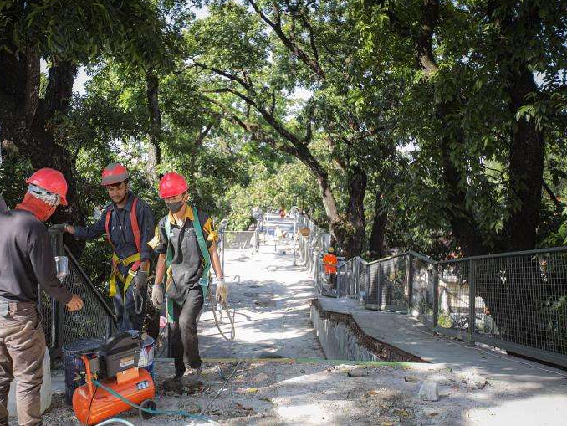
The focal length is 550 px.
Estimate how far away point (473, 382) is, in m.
5.02
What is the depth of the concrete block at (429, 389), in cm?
456.2
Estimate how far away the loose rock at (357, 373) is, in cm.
518.4
